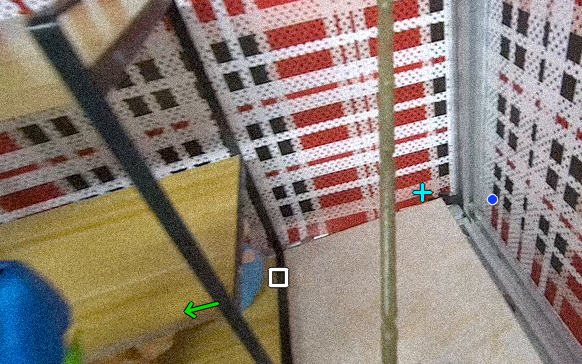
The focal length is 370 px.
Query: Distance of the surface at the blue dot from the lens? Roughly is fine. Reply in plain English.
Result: Looks like 0.51 metres.
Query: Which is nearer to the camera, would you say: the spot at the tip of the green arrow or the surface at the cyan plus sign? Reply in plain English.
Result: The spot at the tip of the green arrow is closest.
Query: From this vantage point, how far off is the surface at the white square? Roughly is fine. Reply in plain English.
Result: Maybe 0.52 metres.
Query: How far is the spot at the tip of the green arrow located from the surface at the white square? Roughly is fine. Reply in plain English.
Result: Around 0.23 metres, point to point.
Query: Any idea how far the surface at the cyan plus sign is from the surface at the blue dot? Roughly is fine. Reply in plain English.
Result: 0.11 metres or so.
